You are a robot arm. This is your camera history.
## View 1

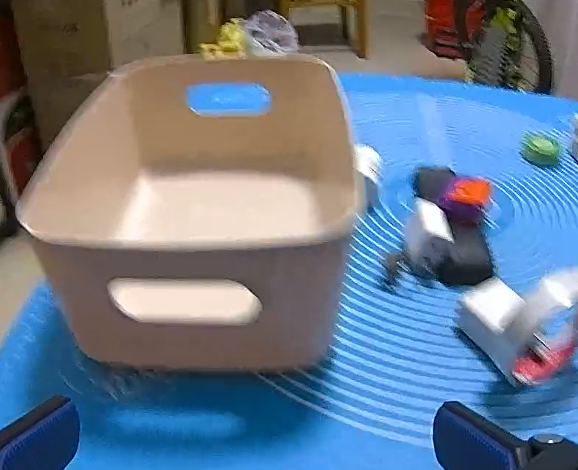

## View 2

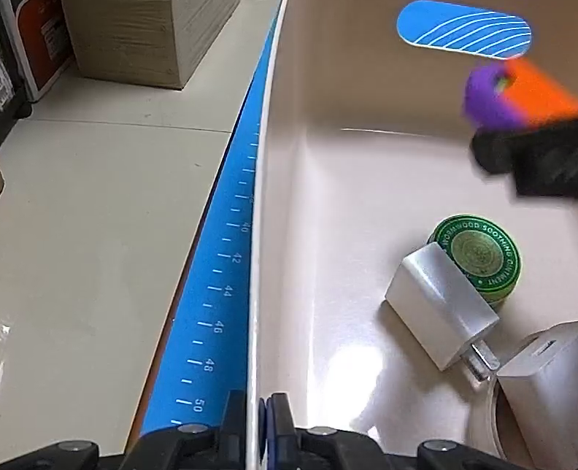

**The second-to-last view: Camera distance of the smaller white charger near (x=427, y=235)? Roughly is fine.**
approximately 42 cm

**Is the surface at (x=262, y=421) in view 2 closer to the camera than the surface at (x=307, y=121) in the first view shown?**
yes

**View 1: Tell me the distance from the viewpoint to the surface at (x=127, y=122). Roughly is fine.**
approximately 51 cm

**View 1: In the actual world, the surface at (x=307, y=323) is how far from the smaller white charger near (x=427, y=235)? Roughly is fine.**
approximately 15 cm

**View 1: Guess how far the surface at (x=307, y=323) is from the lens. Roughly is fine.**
approximately 32 cm

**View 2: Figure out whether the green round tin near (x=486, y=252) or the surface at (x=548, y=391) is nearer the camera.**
the surface at (x=548, y=391)

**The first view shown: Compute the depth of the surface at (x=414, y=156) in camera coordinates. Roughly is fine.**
approximately 60 cm

